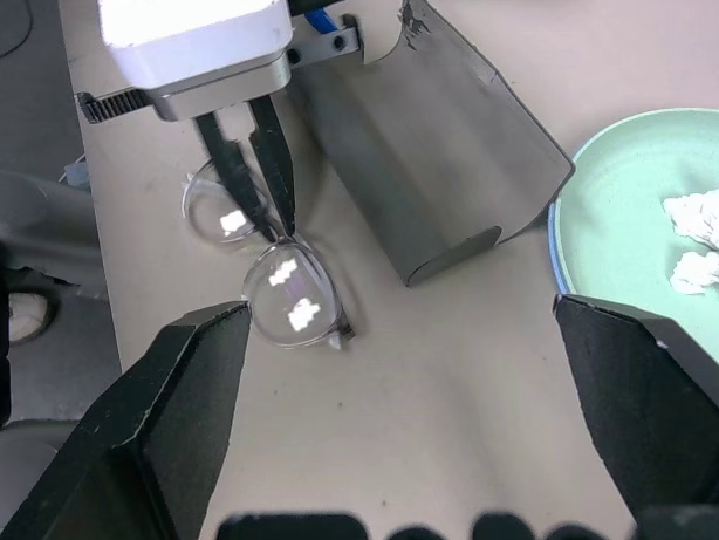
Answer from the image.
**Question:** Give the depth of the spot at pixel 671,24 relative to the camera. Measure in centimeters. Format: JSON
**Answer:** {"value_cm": 33.1}

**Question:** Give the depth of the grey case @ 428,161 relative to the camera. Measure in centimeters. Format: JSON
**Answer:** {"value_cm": 27.1}

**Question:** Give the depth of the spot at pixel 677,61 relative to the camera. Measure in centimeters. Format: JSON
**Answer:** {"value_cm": 31.8}

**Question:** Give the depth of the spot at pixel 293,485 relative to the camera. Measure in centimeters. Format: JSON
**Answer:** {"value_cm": 21.3}

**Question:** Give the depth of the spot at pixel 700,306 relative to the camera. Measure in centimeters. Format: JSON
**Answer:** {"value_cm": 24.7}

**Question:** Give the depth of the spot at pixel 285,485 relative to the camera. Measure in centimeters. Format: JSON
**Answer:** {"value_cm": 21.3}

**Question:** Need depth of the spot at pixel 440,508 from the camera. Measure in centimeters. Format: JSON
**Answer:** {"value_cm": 21.1}

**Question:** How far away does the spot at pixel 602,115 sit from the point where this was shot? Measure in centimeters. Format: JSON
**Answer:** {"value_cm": 30.0}

